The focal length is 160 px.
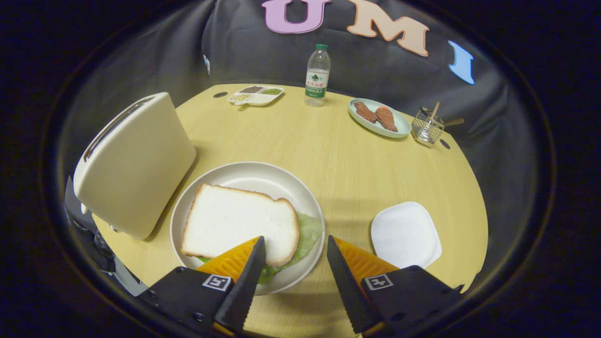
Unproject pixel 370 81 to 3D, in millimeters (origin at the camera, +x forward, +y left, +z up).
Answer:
(584, -313, 464)

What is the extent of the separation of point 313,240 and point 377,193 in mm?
157

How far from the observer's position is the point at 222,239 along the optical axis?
0.494 feet

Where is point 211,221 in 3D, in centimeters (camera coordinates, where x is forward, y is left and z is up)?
(16.3, 10.7, -7.0)

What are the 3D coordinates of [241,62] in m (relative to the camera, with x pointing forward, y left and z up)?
(0.617, 0.305, 0.638)

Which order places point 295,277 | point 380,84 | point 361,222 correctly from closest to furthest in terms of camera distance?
point 295,277 < point 361,222 < point 380,84

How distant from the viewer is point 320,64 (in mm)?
358

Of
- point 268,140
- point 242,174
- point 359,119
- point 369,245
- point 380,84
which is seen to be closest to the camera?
point 369,245

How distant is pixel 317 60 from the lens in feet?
1.149

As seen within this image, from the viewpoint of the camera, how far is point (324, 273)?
0.160 m

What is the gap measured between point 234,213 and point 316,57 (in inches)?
18.25

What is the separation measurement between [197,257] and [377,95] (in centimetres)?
86.5

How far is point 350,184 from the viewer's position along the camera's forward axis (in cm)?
26.8

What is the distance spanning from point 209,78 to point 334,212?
3.263ft

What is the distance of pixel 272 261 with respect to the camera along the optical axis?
143 millimetres

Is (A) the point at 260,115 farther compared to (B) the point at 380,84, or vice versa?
(B) the point at 380,84

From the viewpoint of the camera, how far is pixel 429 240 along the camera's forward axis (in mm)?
187

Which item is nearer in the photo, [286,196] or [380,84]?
[286,196]

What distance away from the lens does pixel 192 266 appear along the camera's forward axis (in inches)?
4.89

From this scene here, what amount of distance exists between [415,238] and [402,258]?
0.050m

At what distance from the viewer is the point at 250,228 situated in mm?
166

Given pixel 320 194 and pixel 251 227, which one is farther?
pixel 320 194

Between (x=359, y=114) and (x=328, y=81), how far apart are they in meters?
0.357
